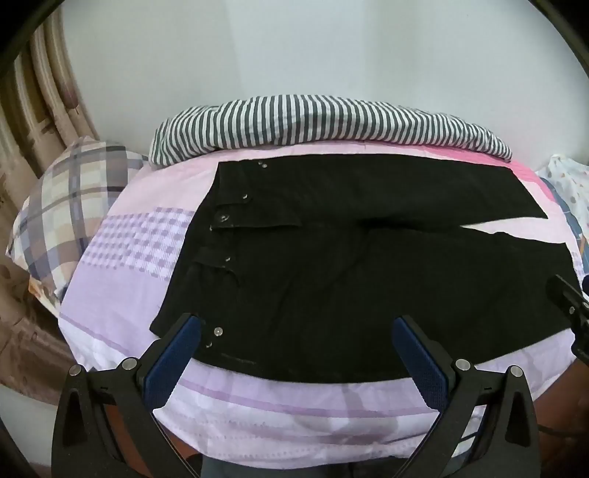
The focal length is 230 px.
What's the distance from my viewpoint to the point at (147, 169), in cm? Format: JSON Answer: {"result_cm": 47.0}
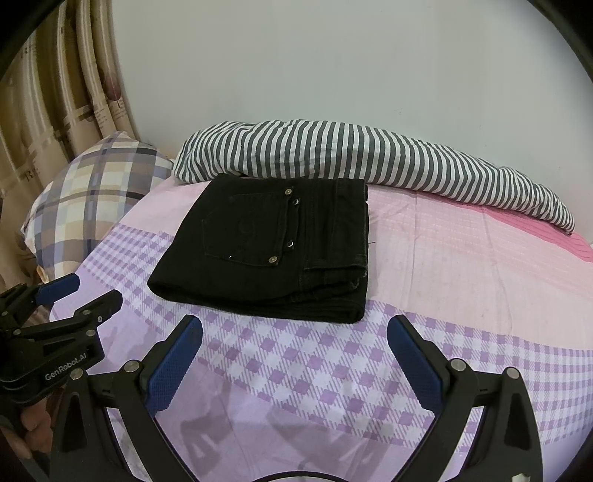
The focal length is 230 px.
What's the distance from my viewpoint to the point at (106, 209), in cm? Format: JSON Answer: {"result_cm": 38.8}
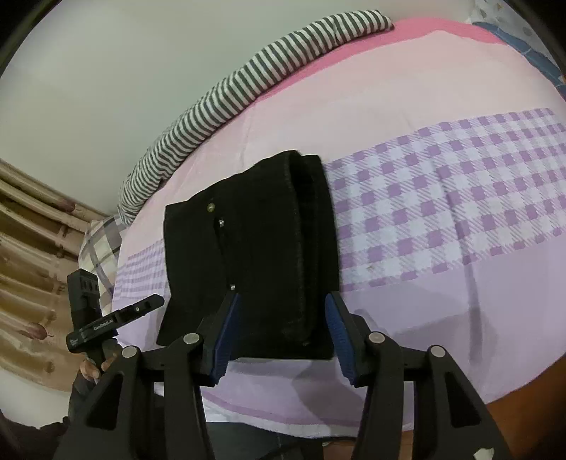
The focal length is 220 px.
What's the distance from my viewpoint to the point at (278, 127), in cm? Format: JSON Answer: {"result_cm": 29.3}
